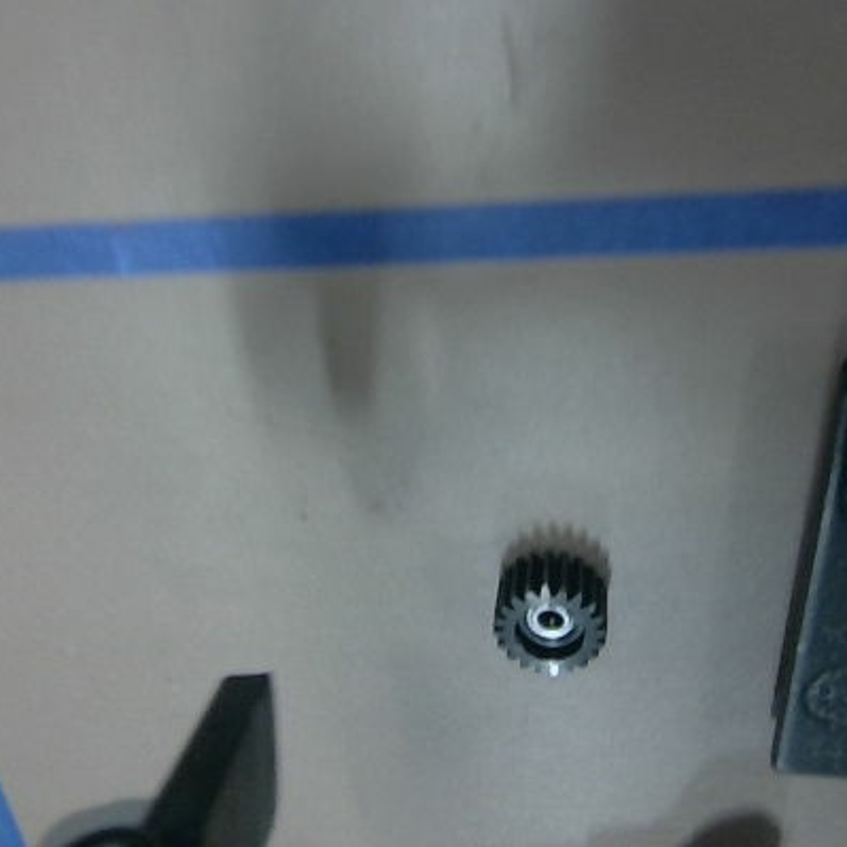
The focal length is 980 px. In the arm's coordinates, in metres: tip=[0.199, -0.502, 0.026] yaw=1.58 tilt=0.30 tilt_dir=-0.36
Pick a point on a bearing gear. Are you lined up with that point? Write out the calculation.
Bearing gear: at (550, 623)
Spot straight below the gripper: (565, 595)
Gap right in the image ≈ -0.003 m
Gap up in the image ≈ -0.008 m
Image right, in the arm's axes = (cos(yaw), sin(yaw)) = (cos(1.58), sin(1.58)) = (-0.009, 1.000)
Image up, in the arm's axes = (-sin(yaw), cos(yaw)) = (-1.000, -0.009)
Move = gap right × image right + gap up × image up = -0.003 × (-0.009, 1.000) + (-0.008) × (-1.000, -0.009) = (0.008, -0.003) m
New position = tip + move = (0.199, -0.502) + (0.008, -0.003) = (0.207, -0.505) m
Distance to move = √(0.008² + (-0.003)²) = 0.009 m
Lined up (within 0.02 m)? 0.009 < 0.02, so yes
